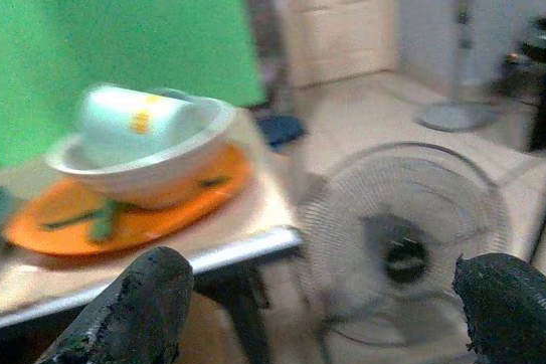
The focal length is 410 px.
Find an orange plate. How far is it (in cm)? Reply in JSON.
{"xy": [66, 200], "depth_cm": 41.1}
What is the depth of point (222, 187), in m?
0.36
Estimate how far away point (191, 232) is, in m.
0.33
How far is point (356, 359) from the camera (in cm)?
93.5
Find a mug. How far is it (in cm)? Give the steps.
Location: (127, 125)
Endpoints: (81, 132), (191, 102)
Apparent span = √((191 - 81)² + (132 - 102)²) = 114 px
Actual span ≈ 9.7 cm
Depth = focal length × actual span / apparent span = 410 × 9.7 / 114 = 34.9 cm
